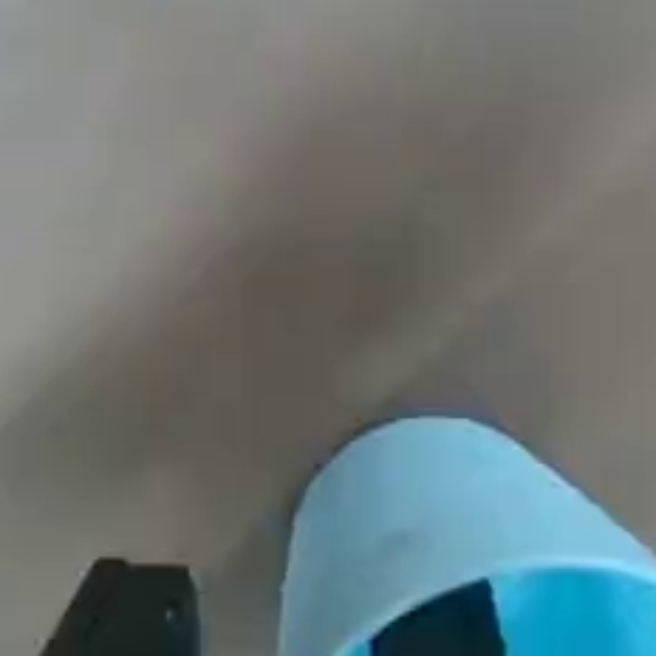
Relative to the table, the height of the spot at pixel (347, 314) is 0.000 metres.
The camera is 0.209 metres above the table.
